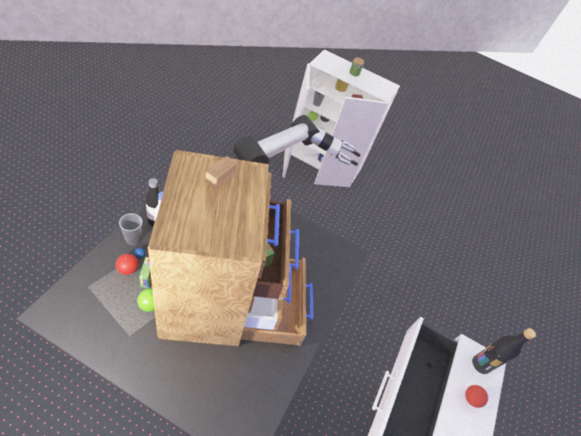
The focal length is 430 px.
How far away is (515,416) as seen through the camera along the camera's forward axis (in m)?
2.313

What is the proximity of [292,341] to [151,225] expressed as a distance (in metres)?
0.710

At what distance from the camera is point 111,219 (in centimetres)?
256.2

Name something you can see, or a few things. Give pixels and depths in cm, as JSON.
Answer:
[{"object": "block", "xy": [221, 172], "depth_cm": 114.0}, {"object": "box", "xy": [145, 274], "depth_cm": 146.8}, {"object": "cup", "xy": [131, 224], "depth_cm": 159.6}, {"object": "bottle", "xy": [152, 200], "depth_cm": 156.2}]

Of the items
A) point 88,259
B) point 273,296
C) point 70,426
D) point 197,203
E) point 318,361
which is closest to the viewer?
point 197,203

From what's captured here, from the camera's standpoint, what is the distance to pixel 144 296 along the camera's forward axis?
1.421m

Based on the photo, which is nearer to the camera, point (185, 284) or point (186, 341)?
point (185, 284)

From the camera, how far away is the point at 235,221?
3.604ft

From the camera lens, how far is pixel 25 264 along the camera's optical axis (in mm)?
2284

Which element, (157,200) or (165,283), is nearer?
(165,283)

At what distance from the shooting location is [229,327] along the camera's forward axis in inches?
52.49

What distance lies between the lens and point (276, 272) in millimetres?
1274

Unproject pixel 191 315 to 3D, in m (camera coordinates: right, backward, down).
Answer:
(-0.295, -1.273, 0.291)

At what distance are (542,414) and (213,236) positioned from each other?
2.286m

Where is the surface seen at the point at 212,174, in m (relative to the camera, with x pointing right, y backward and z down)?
(-0.207, -1.130, -0.116)

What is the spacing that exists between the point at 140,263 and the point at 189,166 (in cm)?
56.2

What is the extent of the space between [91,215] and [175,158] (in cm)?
162.0

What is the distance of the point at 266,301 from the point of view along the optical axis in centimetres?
144.1
